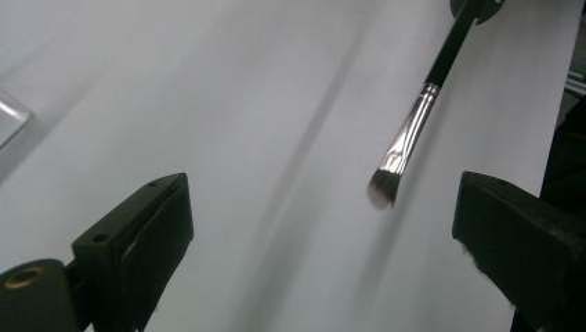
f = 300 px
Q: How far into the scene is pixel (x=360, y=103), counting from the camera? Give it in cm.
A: Looks like 21.5 cm.
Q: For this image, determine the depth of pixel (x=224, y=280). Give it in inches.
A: Maybe 6.4 in.
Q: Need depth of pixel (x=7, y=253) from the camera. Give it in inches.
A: Close to 6.6 in.
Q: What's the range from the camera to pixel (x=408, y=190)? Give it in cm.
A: About 18.7 cm.
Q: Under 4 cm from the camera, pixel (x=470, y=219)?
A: No.
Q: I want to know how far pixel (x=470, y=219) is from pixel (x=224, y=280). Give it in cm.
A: Roughly 12.7 cm in a straight line.
